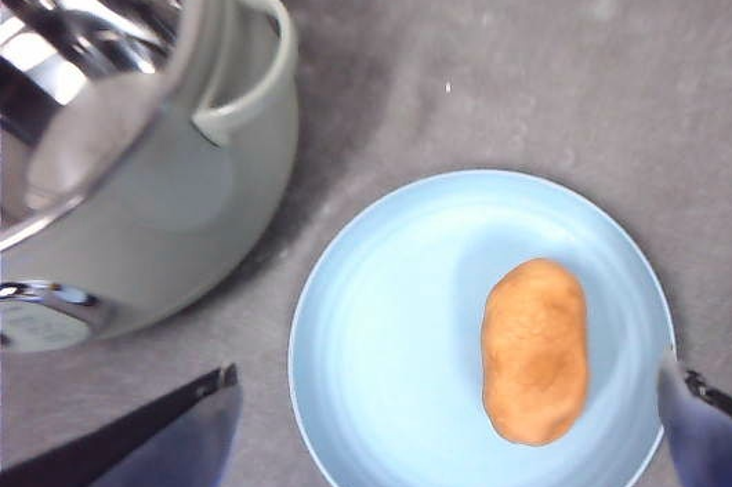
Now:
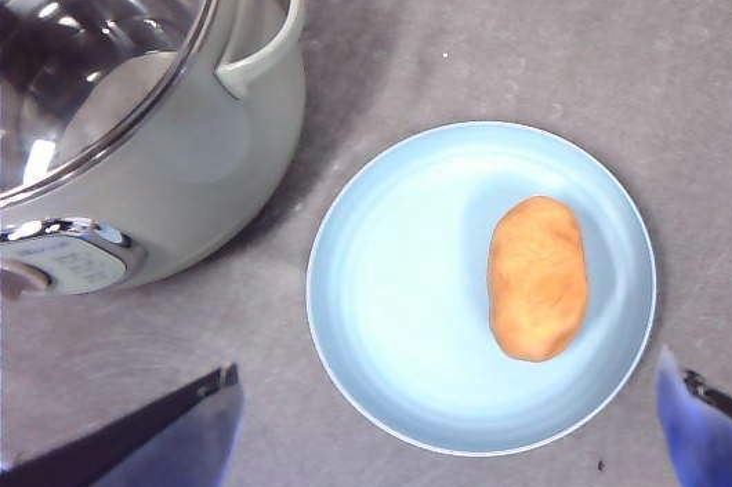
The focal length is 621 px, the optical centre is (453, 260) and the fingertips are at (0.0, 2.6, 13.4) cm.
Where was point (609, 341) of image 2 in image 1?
[619, 425]
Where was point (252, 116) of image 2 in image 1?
[234, 160]
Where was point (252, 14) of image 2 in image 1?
[236, 51]
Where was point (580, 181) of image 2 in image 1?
[590, 239]
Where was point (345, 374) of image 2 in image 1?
[328, 449]
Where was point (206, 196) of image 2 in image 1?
[182, 247]
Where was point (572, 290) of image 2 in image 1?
[567, 370]
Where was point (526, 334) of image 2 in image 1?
[517, 418]
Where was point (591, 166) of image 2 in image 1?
[603, 222]
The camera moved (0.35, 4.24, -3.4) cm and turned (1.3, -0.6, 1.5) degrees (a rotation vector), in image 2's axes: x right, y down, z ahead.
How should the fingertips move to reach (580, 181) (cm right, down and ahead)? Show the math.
In image 1: (590, 239)
Lens distortion: small
Corrected for the turn = (590, 239) rotated by (-1.3, 0.6, -1.5) degrees = (596, 249)
Disparity in y = 249 - 181 = 68 px
Pixels from centre = 249 - 260 = -11 px
Depth = (focal length · move down - pixels from centre · move ahead) / disparity = (621 · 4.24 - (-11) · (-3.4)) / 68 = (2633.04 - 37.4) / 68 = 2595.64 / 68 = 38.2 cm
Right of the camera = (x - centre x) · depth / focal length = (580 - 453) · 38.2 / 621 = 7.8 cm
Down from the camera = (y - centre y) · depth / focal length = (181 - 260) · 38.2 / 621 = -4.9 cm
Offset = (right, down, depth) - fingertips = (7.8, -4.9, 38.2) - (0.0, 2.6, 13.4) = (7.8, -7.5, 24.8) cm
Between the fingers? no
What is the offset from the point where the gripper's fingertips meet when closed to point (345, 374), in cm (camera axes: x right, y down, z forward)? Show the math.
In image 1: (328, 449)
Lens distortion: small
Corrected for the turn = (328, 449) rotated by (-1.3, 0.6, -1.5) degrees = (339, 467)
Disparity in y = 467 - 374 = 93 px
Pixels from centre = 467 - 260 = 207 px
Depth = (focal length · move down - pixels from centre · move ahead) / disparity = (621 · 4.24 - 207 · (-3.4)) / 93 = (2633.04 - (-703.8)) / 93 = 3336.84 / 93 = 35.9 cm
Right of the camera = (x - centre x) · depth / focal length = (345 - 453) · 35.9 / 621 = -6.2 cm
Down from the camera = (y - centre y) · depth / focal length = (374 - 260) · 35.9 / 621 = 6.6 cm
Offset = (right, down, depth) - fingertips = (-6.2, 6.6, 35.9) - (0.0, 2.6, 13.4) = (-6.2, 4.0, 22.5) cm
Between the fingers? no
